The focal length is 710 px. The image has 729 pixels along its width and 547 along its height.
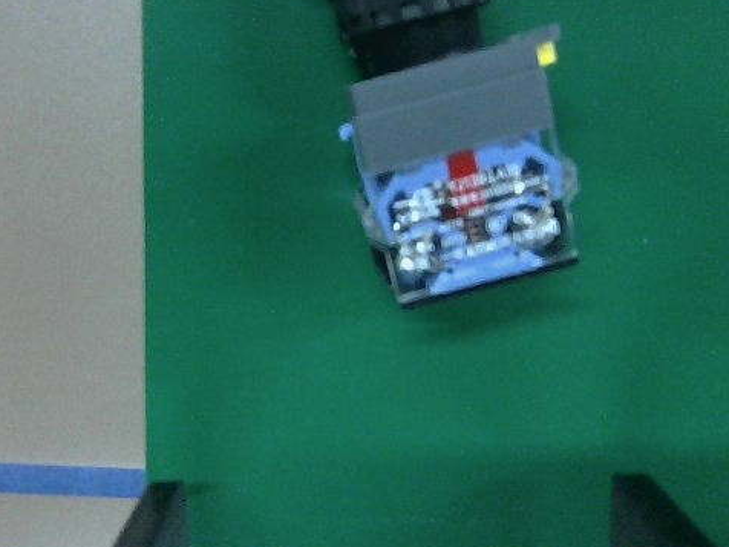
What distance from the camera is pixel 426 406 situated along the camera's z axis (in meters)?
0.162

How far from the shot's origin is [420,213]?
0.470ft

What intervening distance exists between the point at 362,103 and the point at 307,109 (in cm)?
1.6

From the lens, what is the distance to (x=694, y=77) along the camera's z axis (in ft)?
0.497

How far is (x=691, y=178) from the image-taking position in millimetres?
155

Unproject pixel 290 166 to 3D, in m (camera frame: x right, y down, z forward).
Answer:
(-0.016, -0.023, 0.152)

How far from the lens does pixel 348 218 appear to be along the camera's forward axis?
154 millimetres

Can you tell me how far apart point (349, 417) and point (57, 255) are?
10.9 cm

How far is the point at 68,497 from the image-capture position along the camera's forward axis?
0.746ft

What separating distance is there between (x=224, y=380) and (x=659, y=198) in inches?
4.06

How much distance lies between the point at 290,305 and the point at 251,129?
0.039m

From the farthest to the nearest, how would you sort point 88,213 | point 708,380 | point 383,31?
1. point 88,213
2. point 708,380
3. point 383,31

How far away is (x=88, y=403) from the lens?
221 millimetres

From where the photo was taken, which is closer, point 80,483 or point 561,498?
point 561,498

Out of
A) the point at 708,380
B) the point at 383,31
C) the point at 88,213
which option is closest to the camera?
the point at 383,31

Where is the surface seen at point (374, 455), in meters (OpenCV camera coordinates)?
(0.002, 0.041, 0.164)

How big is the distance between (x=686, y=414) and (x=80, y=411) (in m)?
0.171

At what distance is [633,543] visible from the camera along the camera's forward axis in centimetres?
13.9

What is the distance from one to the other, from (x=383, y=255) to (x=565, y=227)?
1.49 inches

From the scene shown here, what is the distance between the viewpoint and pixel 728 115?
0.503 feet

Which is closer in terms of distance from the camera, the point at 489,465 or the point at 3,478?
the point at 489,465

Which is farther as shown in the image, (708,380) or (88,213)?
(88,213)

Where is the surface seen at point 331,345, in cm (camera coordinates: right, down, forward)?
(-0.7, 1.6, 15.9)
